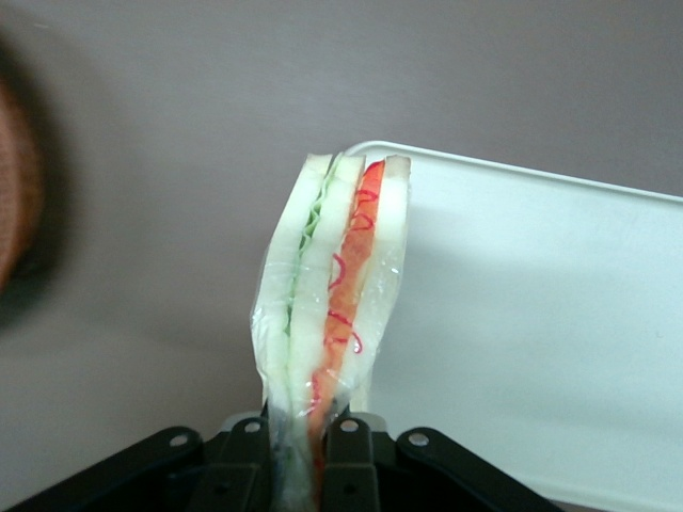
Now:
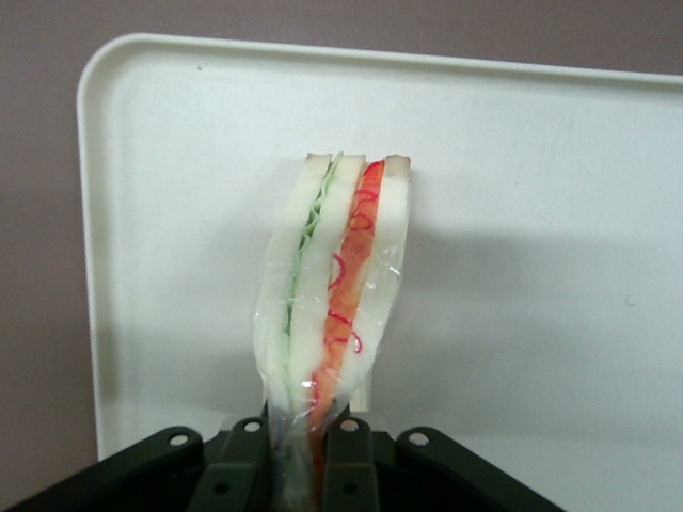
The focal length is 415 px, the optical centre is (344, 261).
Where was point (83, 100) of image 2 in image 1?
hidden
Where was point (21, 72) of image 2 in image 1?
[289, 148]
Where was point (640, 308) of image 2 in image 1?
[667, 341]
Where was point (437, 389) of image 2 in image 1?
[523, 380]
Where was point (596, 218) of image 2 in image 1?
[644, 279]
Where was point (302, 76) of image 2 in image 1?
[469, 171]
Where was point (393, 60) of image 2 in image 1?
[530, 169]
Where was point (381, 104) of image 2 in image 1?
[517, 194]
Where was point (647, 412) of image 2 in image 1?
[664, 410]
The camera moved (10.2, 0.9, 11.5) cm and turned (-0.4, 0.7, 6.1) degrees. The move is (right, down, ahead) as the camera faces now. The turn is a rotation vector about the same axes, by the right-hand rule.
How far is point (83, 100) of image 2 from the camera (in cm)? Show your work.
In image 1: hidden, so can't triangulate
Depth: about 19.3 cm
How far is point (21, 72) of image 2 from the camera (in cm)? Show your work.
In image 1: (289, 148)
Lens distortion: small
Without the rotation = (289, 148) rotated by (0.4, -0.7, -6.1) degrees = (272, 151)
Parallax in x = 272 - 21 = 251 px
Pixels from centre = 272 - 344 = -72 px
Depth = (focal length * move right - pixels from centre * move ahead) / parallax = (415 * 10.2 - (-72) * 11.5) / 251 = (4233 - (-828)) / 251 = 5061 / 251 = 20.2 cm
